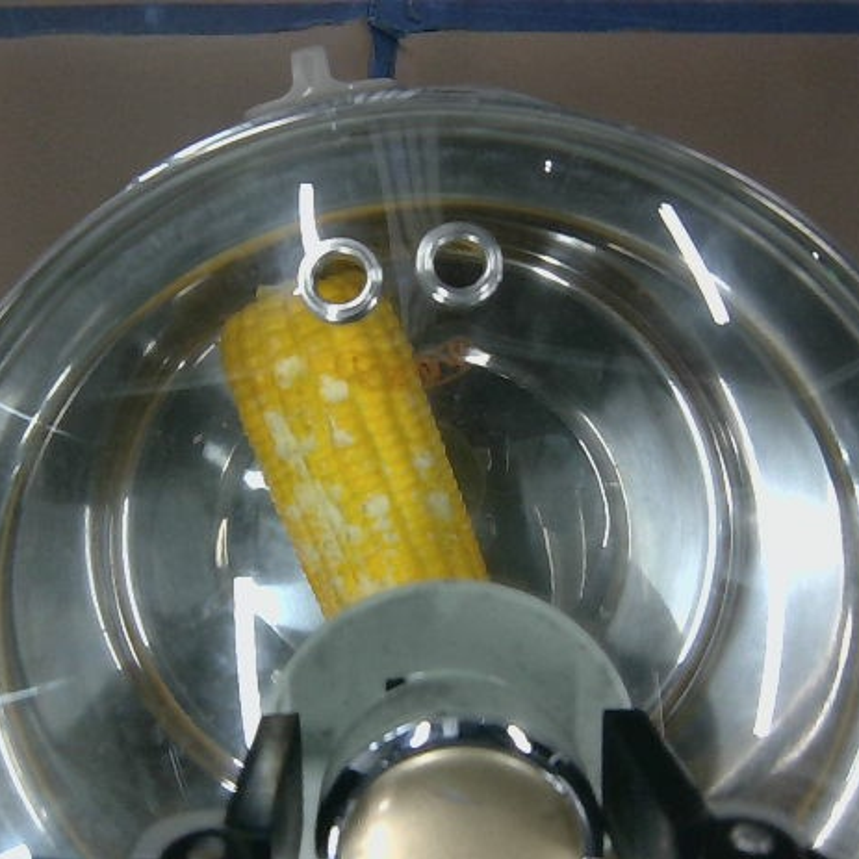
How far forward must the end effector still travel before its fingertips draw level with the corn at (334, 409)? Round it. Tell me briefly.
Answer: 7cm ahead.
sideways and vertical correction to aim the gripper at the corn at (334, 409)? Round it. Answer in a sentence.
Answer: Go 3cm left and 6cm up.
